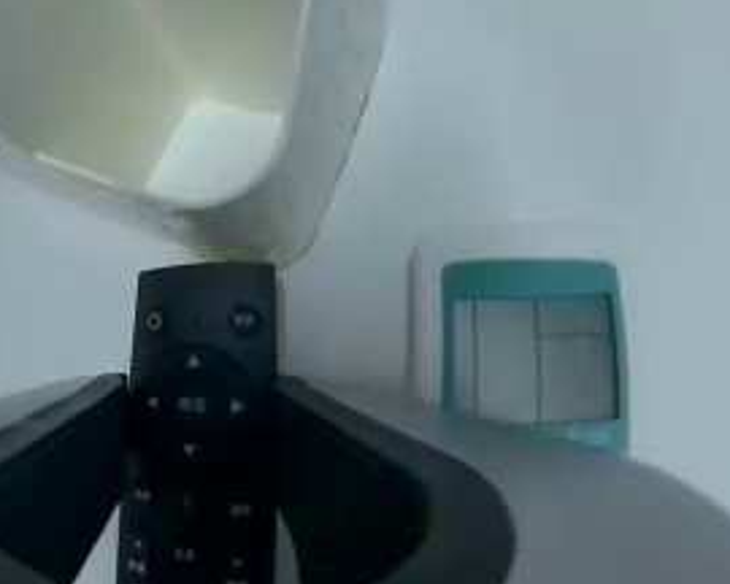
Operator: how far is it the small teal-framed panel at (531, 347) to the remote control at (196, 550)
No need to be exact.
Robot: about 10 cm
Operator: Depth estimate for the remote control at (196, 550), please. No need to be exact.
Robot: about 11 cm
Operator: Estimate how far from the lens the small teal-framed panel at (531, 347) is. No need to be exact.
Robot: about 12 cm
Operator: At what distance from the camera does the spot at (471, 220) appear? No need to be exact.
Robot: about 14 cm
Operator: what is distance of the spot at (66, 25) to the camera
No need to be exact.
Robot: about 7 cm
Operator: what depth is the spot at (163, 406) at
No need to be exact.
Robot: about 10 cm
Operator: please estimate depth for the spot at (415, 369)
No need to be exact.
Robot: about 12 cm
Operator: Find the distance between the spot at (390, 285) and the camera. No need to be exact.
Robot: about 13 cm
